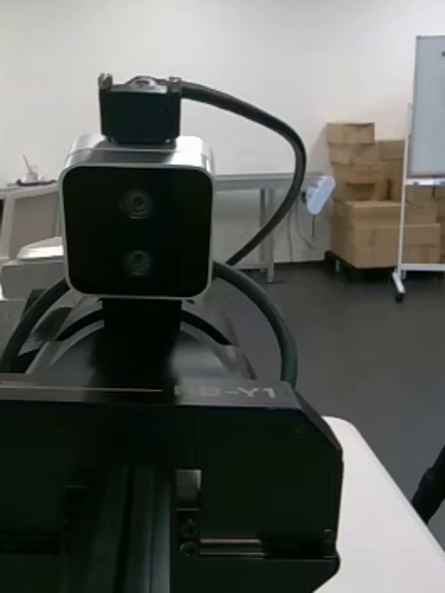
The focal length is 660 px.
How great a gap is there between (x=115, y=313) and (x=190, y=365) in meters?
0.029

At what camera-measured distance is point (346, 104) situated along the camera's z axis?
5081 mm

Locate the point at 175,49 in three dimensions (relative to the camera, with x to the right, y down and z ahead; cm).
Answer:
(-34.8, -180.6, 483.3)

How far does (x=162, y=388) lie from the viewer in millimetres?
186

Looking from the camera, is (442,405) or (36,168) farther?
(36,168)

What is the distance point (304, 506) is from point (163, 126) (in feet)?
0.364

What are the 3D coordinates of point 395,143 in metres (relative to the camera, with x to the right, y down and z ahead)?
(1.256, -1.117, 4.930)

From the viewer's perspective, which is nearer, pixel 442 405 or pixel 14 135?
pixel 442 405

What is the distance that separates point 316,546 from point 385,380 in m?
3.142

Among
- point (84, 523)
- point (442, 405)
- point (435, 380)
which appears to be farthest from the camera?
point (435, 380)

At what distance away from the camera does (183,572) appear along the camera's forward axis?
18.1 centimetres

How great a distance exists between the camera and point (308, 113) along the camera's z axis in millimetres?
5048

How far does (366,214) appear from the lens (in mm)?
4796

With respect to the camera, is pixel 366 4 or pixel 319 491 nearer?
pixel 319 491

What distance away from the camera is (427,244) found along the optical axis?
4.828 meters

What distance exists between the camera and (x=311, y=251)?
5342mm

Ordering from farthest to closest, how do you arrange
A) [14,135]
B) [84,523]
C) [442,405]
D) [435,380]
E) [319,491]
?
[14,135] > [435,380] > [442,405] > [319,491] > [84,523]

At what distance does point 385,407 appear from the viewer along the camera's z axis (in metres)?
2.931

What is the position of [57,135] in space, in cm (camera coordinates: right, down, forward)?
(-121.6, -119.0, 481.4)

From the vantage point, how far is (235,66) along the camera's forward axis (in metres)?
4.914

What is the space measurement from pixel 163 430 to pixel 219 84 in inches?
196.35

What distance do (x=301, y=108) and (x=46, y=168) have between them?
1.964 meters

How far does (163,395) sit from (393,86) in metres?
5.353
